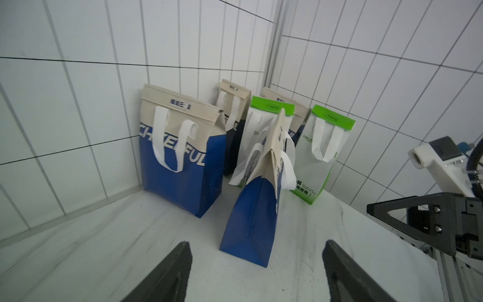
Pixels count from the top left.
### Distance the end effector must still advance to draw level with the white handle near (188,128)?
Along the tool axis, the white handle near (188,128) sits beyond the tool tip by 273 millimeters.

### Give the lateral move that would center the gripper on the white handle near (188,128).
The arm's lateral step to align the jaws with the white handle near (188,128) is 127 millimeters to the left.

